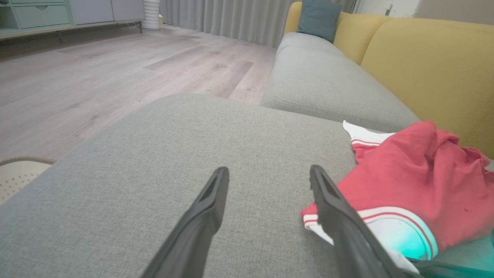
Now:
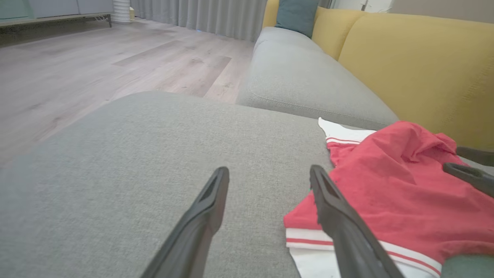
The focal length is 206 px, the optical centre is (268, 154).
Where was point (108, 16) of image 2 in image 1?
[139, 22]
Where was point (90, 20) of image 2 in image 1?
[123, 27]
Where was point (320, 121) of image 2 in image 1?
[345, 124]
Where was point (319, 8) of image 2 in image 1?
[342, 13]
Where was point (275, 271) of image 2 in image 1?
[306, 256]
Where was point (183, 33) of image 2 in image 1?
[208, 38]
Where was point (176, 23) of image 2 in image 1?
[201, 29]
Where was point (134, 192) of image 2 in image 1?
[180, 180]
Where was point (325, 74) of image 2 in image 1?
[348, 78]
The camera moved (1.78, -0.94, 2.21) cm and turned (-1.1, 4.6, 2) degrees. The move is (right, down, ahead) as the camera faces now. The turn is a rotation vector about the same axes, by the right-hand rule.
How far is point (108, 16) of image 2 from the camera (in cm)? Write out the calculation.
Same point in image 1: (139, 22)
Lens distortion: too large to triangulate
Depth by eye: about 226.6 cm
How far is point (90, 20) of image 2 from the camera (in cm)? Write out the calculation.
Same point in image 1: (123, 27)
Lens distortion: too large to triangulate
Depth by eye: about 236.3 cm
